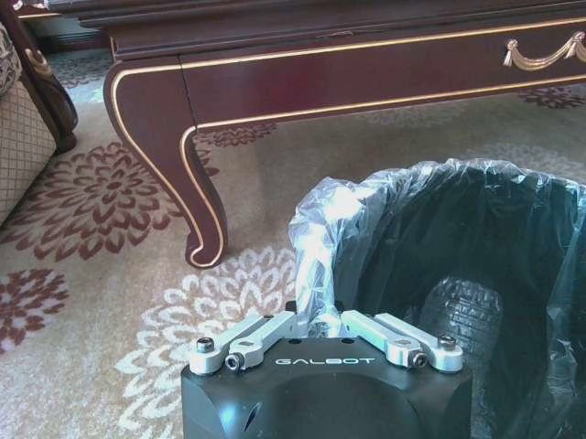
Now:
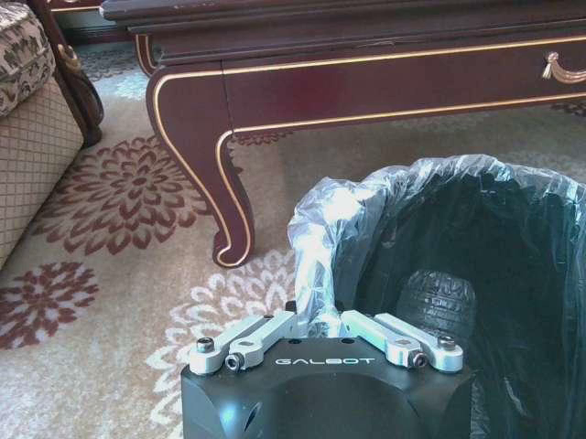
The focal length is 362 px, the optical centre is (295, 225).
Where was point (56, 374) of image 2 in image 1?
[21, 384]
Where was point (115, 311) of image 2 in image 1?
[86, 316]
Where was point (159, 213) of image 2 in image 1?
[133, 217]
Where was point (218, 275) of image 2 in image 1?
[192, 276]
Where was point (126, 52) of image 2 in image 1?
[104, 59]
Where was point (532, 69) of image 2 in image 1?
[496, 57]
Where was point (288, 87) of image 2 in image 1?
[249, 80]
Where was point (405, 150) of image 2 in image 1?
[382, 146]
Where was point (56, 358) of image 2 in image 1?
[22, 368]
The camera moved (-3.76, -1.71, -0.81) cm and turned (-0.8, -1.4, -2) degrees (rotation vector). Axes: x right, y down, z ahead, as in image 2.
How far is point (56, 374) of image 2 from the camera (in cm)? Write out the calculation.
In image 1: (21, 384)
Lens distortion: small
Corrected for the turn = (21, 384) rotated by (0.8, 1.4, 2) degrees = (31, 366)
Disparity in x = 31 − 56 = -25 px
Pixels from centre = 31 − 295 = -264 px
Depth = (focal length × move right − pixels from centre × move ahead) ÷ disparity = (362 × (-3.76) − (-264) × (-0.81)) ÷ (-25) = (-1361.12 − 213.84) ÷ (-25) = -1574.96 ÷ (-25) = 63.0 cm
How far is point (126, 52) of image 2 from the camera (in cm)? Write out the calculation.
In image 1: (104, 59)
Lens distortion: small
Corrected for the turn = (104, 59) rotated by (0.8, 1.4, 2) degrees = (120, 49)
Disparity in x = 120 − 126 = -6 px, too small to triangulate
Depth by eye ≈ 210.6 cm
